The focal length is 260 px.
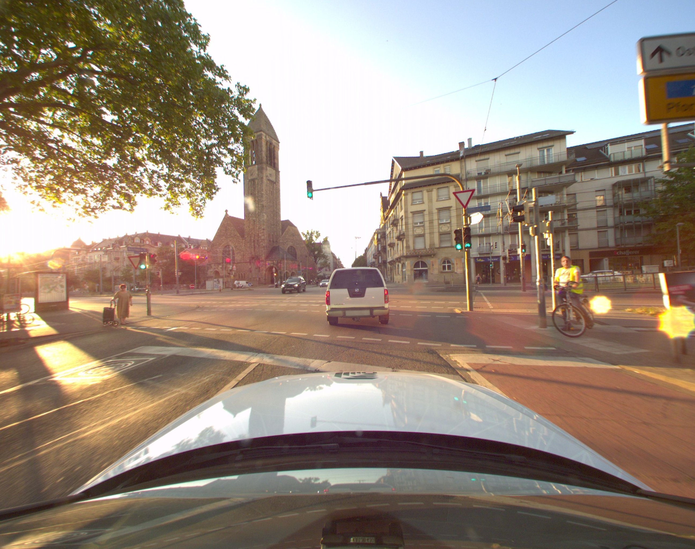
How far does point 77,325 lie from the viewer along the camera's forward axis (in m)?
10.6

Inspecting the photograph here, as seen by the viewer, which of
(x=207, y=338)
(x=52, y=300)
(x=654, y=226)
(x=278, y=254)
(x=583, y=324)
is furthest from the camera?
(x=278, y=254)

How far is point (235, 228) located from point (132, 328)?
2727 inches

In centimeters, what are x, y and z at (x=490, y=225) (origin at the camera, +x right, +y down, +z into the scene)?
(1966, -672, 3693)

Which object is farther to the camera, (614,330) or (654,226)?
(654,226)

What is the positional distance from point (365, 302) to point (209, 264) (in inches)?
2979

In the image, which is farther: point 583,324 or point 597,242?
point 597,242

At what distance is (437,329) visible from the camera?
22.5 feet

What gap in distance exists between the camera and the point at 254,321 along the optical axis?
9.21 metres

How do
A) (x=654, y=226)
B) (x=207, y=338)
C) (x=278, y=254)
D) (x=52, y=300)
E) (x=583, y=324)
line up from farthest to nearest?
(x=278, y=254) → (x=654, y=226) → (x=52, y=300) → (x=207, y=338) → (x=583, y=324)

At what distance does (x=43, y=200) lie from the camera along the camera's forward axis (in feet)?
50.0

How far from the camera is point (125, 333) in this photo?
27.7 ft

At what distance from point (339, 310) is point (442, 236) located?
3616cm

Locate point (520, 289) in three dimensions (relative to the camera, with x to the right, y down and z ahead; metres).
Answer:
(12.31, 1.18, 19.02)

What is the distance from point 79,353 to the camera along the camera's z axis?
6017 mm

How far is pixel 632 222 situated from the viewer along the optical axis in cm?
3275

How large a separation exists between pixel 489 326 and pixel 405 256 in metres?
35.3

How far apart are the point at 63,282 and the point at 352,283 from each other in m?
20.6

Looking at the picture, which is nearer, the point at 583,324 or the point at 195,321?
the point at 583,324

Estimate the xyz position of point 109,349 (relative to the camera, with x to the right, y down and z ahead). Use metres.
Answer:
(-5.85, 1.83, 6.26)

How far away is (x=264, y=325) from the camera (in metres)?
8.29

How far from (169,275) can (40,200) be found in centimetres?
6695

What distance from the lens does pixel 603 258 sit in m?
35.3
